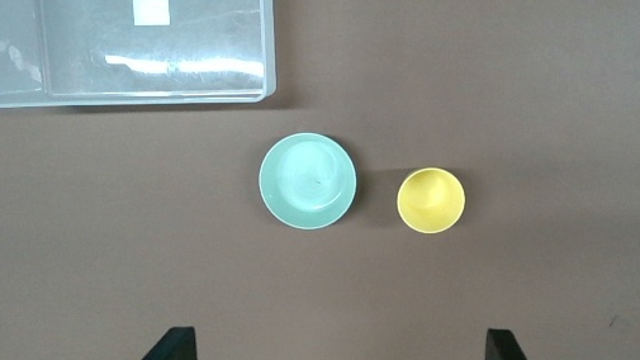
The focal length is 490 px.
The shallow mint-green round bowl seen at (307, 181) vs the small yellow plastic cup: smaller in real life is the small yellow plastic cup.
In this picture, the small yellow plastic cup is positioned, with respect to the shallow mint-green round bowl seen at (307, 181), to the right.
